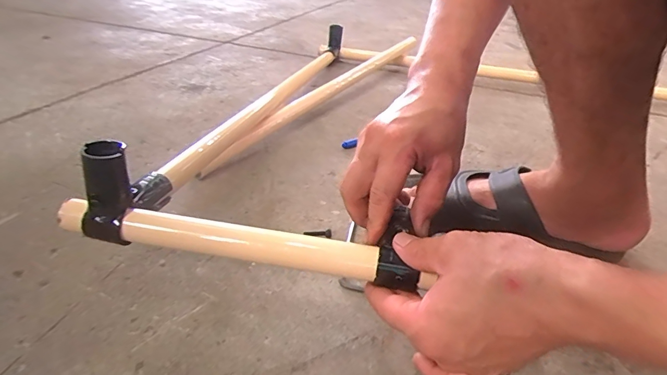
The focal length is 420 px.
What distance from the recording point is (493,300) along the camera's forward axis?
0.759 feet

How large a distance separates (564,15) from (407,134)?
134 mm

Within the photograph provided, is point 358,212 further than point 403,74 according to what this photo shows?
No

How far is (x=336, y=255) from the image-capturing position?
0.330m

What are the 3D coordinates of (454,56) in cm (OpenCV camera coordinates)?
(10.5, -11.3, 36.1)

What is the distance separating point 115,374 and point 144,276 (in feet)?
0.348

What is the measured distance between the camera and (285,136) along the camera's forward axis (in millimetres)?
674

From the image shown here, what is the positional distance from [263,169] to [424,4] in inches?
74.25

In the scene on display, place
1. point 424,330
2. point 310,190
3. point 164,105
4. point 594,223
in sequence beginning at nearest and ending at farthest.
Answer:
1. point 424,330
2. point 594,223
3. point 310,190
4. point 164,105

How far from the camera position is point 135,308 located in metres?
0.370

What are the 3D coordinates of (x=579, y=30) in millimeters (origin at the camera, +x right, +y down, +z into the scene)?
(171, -109, 290)

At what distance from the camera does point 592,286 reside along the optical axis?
0.208m

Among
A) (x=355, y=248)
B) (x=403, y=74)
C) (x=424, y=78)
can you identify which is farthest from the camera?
(x=403, y=74)

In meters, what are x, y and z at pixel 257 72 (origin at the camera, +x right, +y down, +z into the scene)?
(-0.176, -0.268, 0.972)

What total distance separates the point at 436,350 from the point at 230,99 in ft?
2.223

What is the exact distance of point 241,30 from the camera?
129.5 centimetres

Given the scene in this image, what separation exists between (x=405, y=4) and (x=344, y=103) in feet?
4.864

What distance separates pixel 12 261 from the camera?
418 mm

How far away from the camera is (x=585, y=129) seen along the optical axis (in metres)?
0.363

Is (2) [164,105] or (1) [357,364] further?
(2) [164,105]

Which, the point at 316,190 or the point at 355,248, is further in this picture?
the point at 316,190

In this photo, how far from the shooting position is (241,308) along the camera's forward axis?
1.225 feet

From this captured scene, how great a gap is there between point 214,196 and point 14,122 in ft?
1.550
